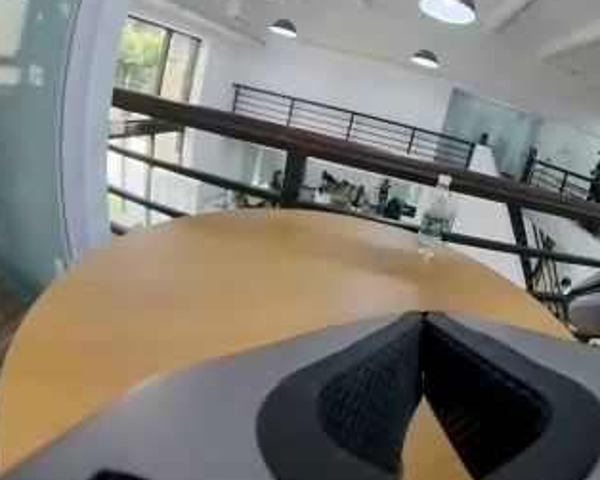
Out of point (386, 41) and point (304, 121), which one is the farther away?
point (304, 121)
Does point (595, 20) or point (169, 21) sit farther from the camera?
point (169, 21)
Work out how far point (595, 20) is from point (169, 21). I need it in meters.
7.48
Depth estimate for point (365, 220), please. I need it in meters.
0.92
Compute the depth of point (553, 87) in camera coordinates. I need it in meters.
3.80
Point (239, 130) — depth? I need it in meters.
0.95
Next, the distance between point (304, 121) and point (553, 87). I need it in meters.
5.61
